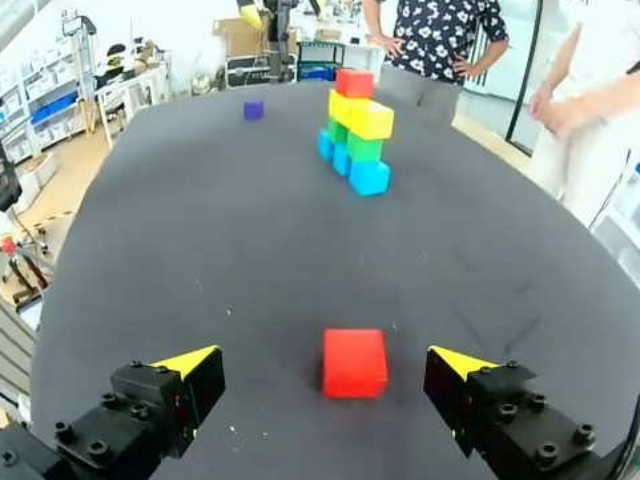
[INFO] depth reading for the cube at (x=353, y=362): 12.4 cm
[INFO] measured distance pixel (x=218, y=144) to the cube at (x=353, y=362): 36.3 cm
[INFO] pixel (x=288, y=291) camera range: 19.2 cm
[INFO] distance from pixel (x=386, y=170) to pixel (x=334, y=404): 22.5 cm
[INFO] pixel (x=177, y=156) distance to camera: 35.3 cm
